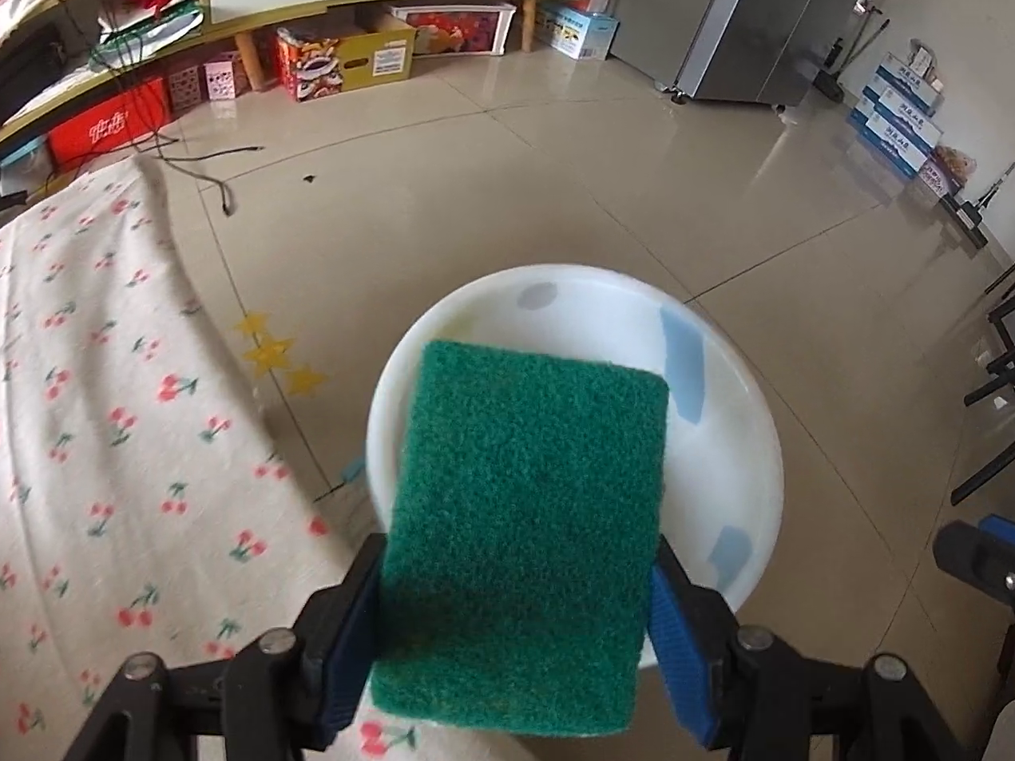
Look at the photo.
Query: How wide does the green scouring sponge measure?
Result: Approximately 2.2 inches.
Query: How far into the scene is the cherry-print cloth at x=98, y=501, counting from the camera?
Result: I'd estimate 5.2 inches.
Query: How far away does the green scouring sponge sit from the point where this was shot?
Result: Looks like 3.9 inches.
